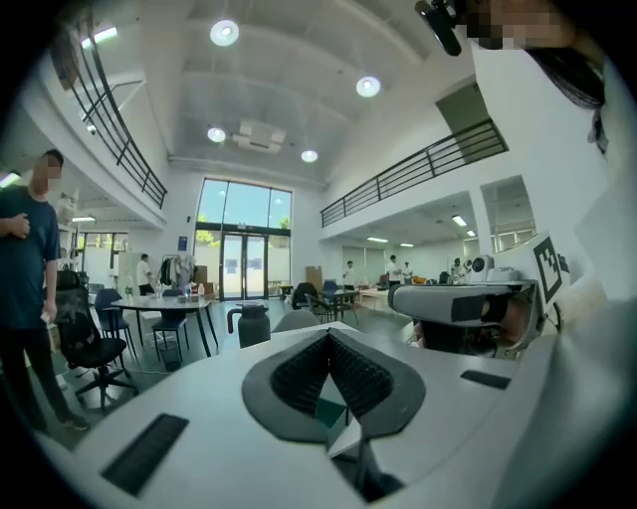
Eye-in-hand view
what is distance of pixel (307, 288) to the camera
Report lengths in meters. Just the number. 2.94
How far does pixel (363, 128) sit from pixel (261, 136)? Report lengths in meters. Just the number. 3.14
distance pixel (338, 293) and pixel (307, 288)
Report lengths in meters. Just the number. 0.65
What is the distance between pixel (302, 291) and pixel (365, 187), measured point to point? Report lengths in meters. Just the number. 3.29
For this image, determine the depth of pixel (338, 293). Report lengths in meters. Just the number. 2.72
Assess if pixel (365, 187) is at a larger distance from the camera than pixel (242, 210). nope
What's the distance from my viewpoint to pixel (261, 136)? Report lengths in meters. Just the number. 3.57
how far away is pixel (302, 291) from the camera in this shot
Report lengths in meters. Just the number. 2.83
